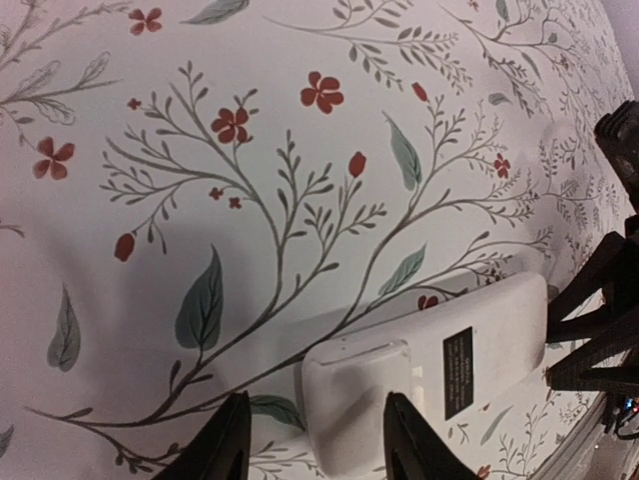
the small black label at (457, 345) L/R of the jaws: Right
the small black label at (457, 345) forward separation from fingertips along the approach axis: 1.1 in
